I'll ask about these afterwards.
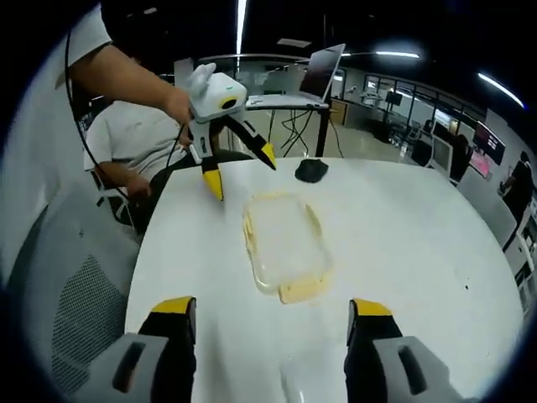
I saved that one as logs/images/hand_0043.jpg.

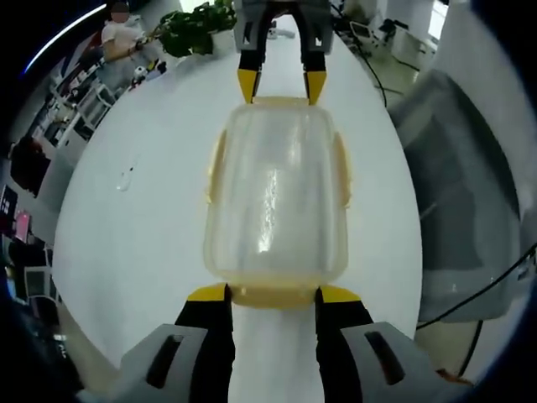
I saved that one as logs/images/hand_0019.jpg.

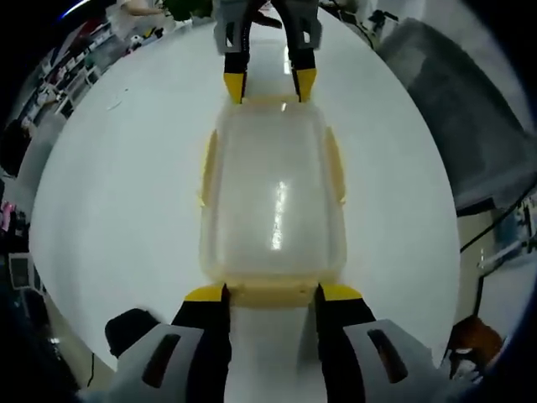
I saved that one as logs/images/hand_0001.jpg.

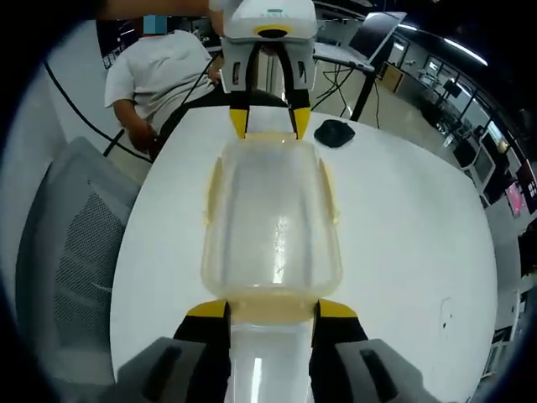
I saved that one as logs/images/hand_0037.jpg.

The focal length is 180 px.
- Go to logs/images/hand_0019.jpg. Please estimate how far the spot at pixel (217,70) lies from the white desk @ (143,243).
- The distance of the spot at pixel (217,70) from the white desk @ (143,243) is about 54.6 centimetres.
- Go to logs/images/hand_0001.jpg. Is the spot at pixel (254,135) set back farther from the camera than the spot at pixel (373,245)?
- yes
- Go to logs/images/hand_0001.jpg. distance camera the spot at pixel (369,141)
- The spot at pixel (369,141) lies at roughly 16.8 centimetres from the camera.
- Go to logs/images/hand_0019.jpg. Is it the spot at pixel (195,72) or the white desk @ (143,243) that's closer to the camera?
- Between the white desk @ (143,243) and the spot at pixel (195,72), the nearer to the camera turns out to be the white desk @ (143,243).
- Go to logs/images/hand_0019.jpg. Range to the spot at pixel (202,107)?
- The spot at pixel (202,107) sits 36.7 centimetres from the camera.
